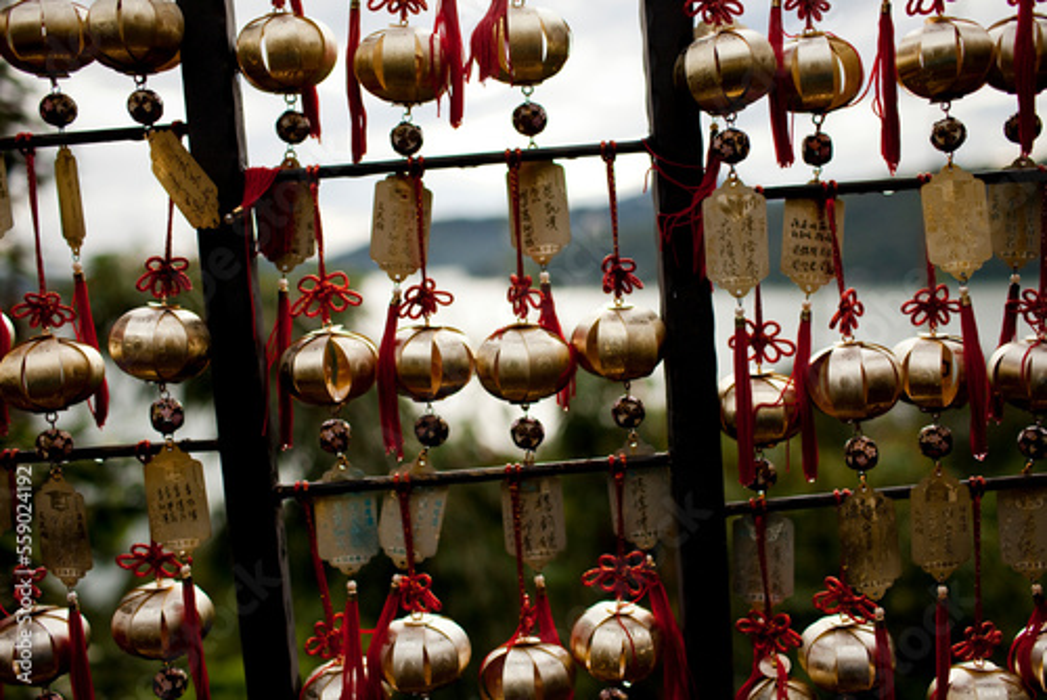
Q1. Can the hand, opened 2.4 centimetres, get around the brass bell at 727,68? Return a boolean.
A1. False

Q2. Can the hand, opened 20 centimetres, get around the golden bell at 160,342? Return a boolean.
A2. True

Q3. Which is of larger size, the red tassel at 974,378 or the decorative knot at 325,296?
A3. red tassel

Q4. What distance separates the golden bell at 160,342 from the brass bell at 727,68 (cm)? Number only.
A4. 37.8

